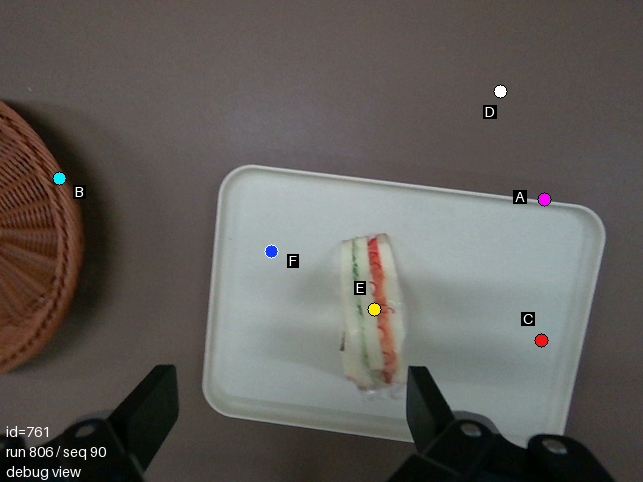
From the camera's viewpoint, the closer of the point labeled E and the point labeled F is the point labeled E.
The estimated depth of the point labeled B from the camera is 13 inches.
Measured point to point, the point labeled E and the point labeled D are 9 inches apart.
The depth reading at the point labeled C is 16 inches.
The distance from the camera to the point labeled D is 15 inches.
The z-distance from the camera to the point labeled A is 15 inches.
